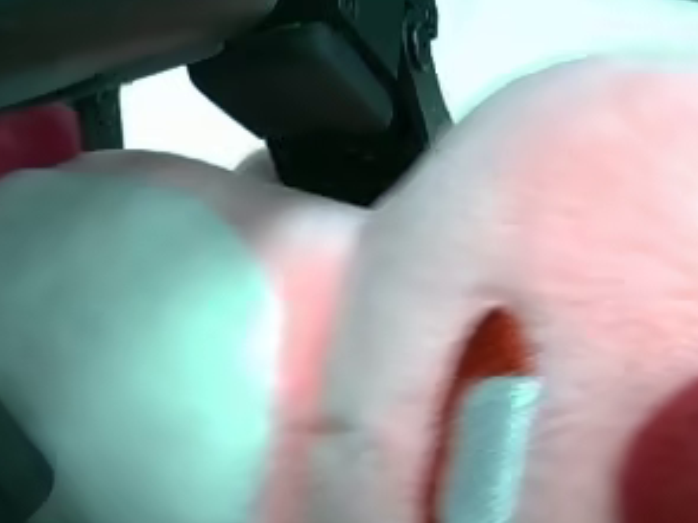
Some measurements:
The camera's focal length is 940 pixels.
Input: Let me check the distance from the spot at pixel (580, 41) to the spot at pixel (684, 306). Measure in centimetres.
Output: 37
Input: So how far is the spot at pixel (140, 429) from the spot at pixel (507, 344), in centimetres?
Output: 3
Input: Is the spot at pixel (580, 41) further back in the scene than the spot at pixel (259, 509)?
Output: yes
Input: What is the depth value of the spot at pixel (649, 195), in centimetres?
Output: 7
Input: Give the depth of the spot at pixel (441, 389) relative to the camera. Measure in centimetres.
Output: 8
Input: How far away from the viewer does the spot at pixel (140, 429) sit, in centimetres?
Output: 8
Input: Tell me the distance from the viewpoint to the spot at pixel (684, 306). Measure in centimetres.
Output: 7
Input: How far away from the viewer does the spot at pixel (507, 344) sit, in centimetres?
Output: 7
